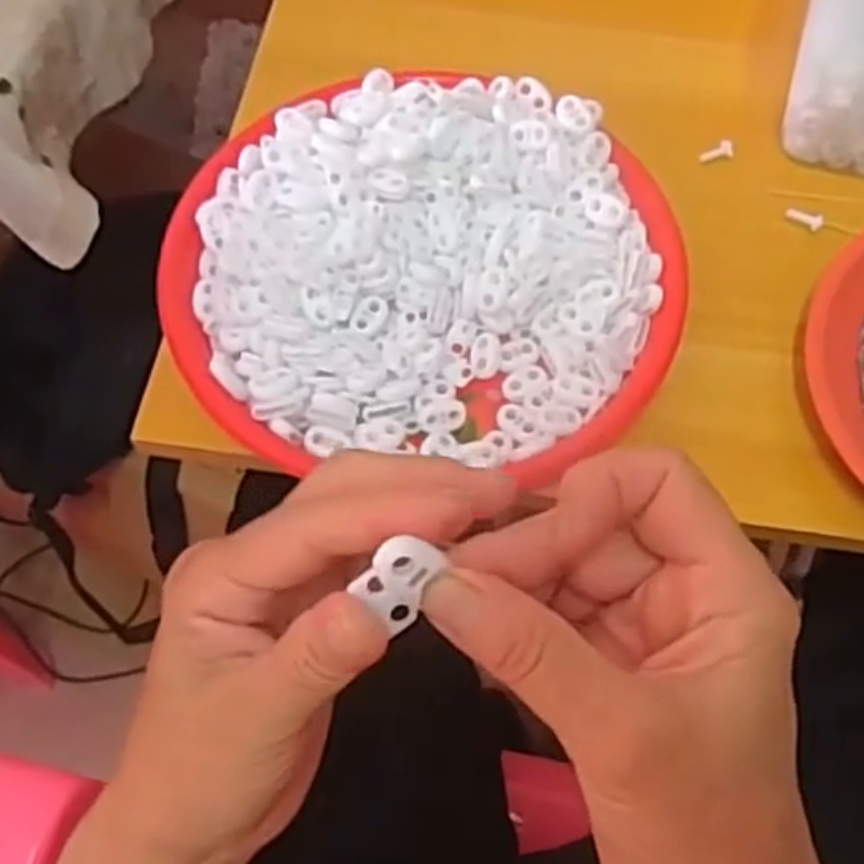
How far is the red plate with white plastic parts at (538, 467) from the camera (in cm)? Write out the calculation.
Edges: (158, 281), (688, 281)
Physical size ≈ 25.7 cm
Size in pixels = 688 − 158 = 530 px
Focal length ≈ 1010 px
Distance = focal length × physical size / size in pixels = 1010 × 25.7 / 530 = 49.0 cm
